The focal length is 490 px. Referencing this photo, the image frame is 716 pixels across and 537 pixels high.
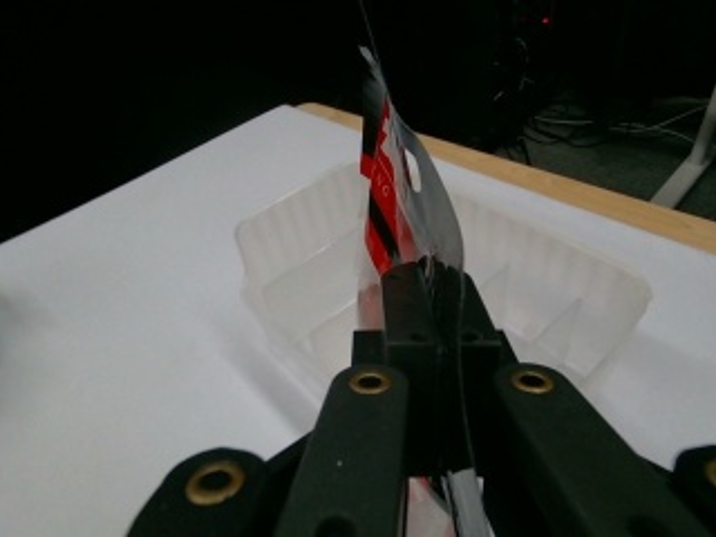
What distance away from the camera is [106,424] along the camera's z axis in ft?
1.118

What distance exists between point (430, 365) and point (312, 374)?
258 millimetres

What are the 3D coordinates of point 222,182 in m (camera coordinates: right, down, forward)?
(-0.152, -0.097, 0.556)

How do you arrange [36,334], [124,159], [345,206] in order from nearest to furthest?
[345,206] → [36,334] → [124,159]

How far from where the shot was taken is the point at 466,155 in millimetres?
552

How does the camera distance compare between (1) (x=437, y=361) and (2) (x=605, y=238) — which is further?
(2) (x=605, y=238)

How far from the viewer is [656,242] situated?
0.390m

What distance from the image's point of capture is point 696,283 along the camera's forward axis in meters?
0.355

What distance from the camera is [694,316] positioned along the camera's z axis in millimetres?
334

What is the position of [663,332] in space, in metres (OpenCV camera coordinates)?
(0.214, 0.045, 0.329)

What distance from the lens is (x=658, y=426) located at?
11.11 inches

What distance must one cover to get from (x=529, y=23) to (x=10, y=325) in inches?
68.90

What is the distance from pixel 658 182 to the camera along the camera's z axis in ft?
4.959

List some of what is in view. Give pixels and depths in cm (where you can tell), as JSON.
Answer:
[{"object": "bin", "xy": [580, 303], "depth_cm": 27.9}, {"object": "packet", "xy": [401, 191]}]

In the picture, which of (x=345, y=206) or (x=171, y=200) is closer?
(x=345, y=206)

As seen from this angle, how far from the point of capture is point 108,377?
0.371 m

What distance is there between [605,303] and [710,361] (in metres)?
0.106

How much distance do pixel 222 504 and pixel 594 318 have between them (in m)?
0.278
